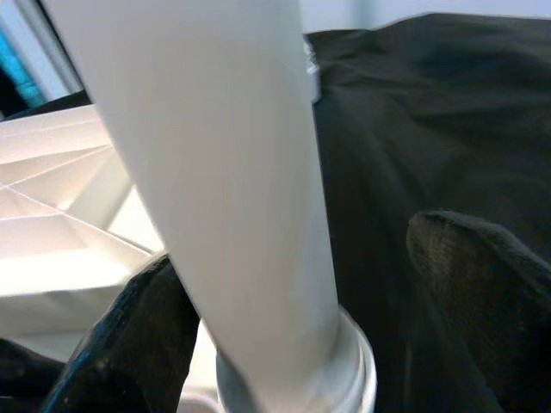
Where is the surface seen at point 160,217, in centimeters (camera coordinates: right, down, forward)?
(-2.0, 0.3, 6.0)

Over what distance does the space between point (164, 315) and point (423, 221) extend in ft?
0.222

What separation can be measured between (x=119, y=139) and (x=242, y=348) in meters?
0.050

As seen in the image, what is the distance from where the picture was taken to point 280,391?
0.083m

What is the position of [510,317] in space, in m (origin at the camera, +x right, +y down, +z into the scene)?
(0.044, 0.022, 0.065)

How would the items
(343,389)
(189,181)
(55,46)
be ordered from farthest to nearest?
(55,46) > (343,389) > (189,181)

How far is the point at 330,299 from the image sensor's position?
0.260 feet

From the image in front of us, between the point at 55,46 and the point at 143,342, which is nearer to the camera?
the point at 143,342

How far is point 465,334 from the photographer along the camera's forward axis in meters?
0.078

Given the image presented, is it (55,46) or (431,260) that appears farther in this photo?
(55,46)

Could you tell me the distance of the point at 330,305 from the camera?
0.080 meters

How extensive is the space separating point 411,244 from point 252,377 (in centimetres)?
5.7

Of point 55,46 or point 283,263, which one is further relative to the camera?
point 55,46

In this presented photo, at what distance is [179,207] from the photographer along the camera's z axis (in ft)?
0.188

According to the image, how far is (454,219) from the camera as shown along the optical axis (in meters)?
0.081

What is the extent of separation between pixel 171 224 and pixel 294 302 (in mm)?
30

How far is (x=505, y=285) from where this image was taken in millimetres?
66

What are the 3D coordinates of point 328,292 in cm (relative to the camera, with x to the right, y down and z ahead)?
(1.2, 2.1, 7.9)

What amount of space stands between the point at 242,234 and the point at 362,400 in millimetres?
66

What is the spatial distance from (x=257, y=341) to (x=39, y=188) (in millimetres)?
379

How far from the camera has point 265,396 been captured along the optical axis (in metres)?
0.083

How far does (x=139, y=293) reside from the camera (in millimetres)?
67

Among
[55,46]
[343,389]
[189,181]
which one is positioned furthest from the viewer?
[55,46]
